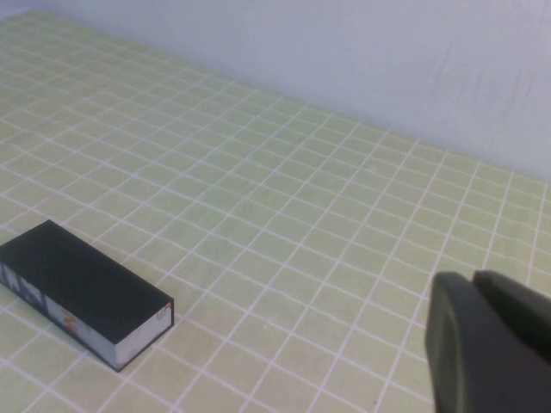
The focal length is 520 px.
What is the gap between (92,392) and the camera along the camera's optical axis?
0.440 meters

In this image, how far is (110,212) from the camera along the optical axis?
24.76 inches

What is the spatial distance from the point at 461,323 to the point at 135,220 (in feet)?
1.847

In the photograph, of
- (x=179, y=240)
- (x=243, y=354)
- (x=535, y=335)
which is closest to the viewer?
(x=535, y=335)

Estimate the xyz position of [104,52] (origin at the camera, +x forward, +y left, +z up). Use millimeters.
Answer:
(1005, 323, 315)

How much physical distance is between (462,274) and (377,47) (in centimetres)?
36.8

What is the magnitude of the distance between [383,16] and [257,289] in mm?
446

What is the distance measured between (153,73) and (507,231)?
25.59 inches

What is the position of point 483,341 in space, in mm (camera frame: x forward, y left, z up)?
(85, -34, -20)

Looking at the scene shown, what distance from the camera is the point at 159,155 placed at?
29.10 inches

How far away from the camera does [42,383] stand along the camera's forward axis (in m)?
0.442

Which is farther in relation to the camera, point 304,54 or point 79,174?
point 304,54

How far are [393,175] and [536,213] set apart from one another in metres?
0.195

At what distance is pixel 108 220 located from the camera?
616mm

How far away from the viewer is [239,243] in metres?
0.607

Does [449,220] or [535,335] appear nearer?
[535,335]

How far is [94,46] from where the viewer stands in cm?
102.7

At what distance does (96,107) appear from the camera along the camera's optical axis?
0.832 meters

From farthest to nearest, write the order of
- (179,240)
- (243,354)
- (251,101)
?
(251,101) > (179,240) > (243,354)

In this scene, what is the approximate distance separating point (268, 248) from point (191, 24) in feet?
1.672

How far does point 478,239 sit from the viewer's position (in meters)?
0.656

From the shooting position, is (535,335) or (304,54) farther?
(304,54)

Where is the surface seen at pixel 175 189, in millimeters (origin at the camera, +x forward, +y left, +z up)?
(678, 128, 36)
